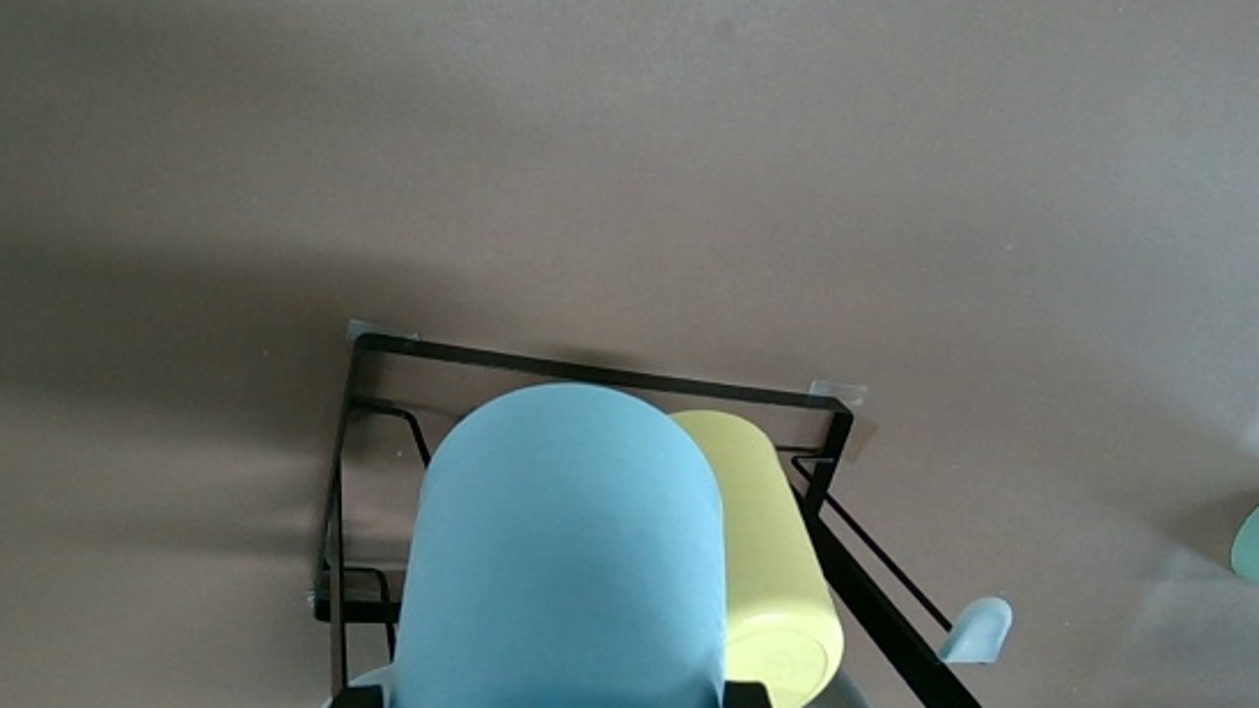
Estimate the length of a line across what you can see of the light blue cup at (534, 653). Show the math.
Real span ≈ 5.5 cm
Edge pixels: (397, 651), (723, 656)
Span in pixels = √((723 - 397)² + (656 - 651)²) = 326 px
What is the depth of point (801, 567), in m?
0.260
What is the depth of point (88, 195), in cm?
29.9
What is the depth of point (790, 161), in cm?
36.9
